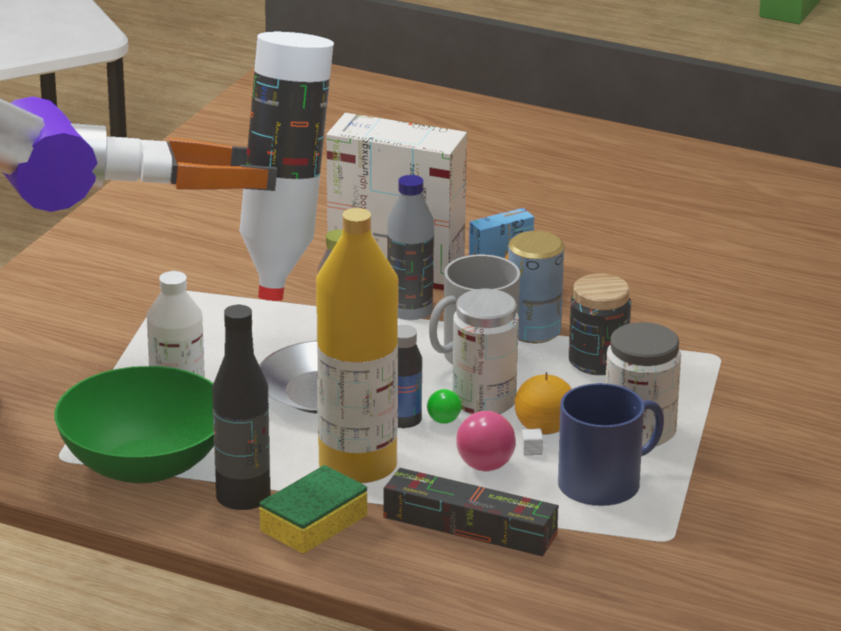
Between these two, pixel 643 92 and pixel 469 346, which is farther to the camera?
pixel 643 92

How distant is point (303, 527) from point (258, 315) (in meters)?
0.517

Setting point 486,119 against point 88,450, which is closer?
point 88,450

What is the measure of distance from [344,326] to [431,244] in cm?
40.1

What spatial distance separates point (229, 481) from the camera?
116.80 inches

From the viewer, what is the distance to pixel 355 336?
293.7 centimetres

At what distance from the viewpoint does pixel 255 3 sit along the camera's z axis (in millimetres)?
5840

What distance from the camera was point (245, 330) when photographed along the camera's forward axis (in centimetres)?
289.1

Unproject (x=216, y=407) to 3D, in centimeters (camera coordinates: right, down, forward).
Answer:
(-21.7, 9.8, 293.2)

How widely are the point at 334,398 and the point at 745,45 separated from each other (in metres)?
2.869

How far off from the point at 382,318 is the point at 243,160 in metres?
0.408

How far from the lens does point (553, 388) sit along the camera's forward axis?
3.088 metres

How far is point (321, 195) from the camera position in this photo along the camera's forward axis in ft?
11.913

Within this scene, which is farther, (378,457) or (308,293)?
(308,293)

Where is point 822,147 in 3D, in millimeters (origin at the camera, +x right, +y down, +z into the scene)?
(542, -226, 3711)

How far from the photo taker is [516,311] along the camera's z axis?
3230mm

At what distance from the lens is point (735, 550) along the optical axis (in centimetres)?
292.3
